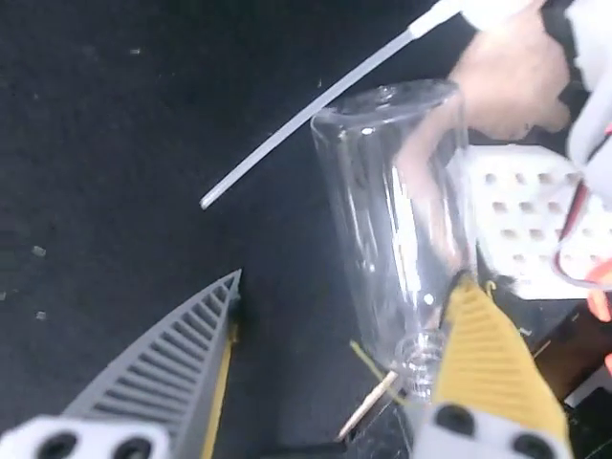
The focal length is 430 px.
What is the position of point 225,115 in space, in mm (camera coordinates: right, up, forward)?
(-24, 37, 149)

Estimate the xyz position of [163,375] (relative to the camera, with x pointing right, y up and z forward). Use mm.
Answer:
(-27, -31, 90)

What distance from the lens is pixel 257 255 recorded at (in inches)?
6.62

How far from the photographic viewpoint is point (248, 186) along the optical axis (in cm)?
15.8

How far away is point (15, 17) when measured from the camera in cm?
13.6

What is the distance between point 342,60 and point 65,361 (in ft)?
0.54

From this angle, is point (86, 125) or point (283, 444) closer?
point (86, 125)

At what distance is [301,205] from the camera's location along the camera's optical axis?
16.1 cm

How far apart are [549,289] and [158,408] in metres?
0.14

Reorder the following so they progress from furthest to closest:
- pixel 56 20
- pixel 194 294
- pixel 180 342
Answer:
pixel 194 294
pixel 56 20
pixel 180 342

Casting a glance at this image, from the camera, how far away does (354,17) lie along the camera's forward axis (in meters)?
0.14

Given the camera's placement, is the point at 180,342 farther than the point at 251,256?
No

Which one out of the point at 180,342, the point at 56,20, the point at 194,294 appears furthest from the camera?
the point at 194,294

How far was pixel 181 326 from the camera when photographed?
0.10m

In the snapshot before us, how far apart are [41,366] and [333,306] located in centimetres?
12.7

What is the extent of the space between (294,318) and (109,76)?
112 mm

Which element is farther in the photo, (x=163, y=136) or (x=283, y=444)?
(x=283, y=444)

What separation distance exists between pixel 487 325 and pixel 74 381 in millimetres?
170

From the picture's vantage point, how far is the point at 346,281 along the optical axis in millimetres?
173

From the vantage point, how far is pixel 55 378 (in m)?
0.19

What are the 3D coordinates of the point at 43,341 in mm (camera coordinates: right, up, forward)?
(-105, -50, 182)

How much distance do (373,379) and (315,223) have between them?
7.8 cm

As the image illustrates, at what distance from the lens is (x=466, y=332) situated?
0.10 m
